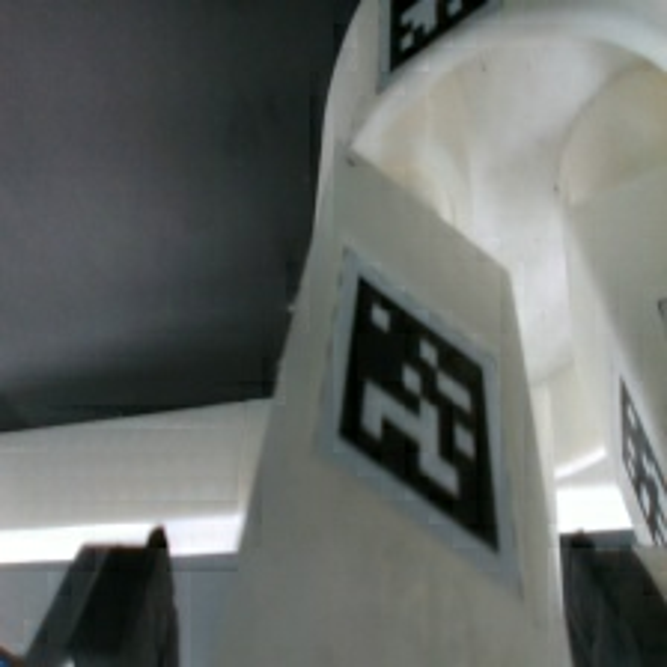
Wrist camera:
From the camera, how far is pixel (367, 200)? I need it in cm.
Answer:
8.8 centimetres
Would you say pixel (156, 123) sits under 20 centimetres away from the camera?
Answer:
yep
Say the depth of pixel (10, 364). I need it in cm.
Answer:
20.5 centimetres
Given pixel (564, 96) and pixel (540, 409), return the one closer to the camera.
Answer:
pixel (564, 96)
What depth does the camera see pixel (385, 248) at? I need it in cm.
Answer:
8.3 centimetres
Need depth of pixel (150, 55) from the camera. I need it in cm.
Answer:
12.8 centimetres
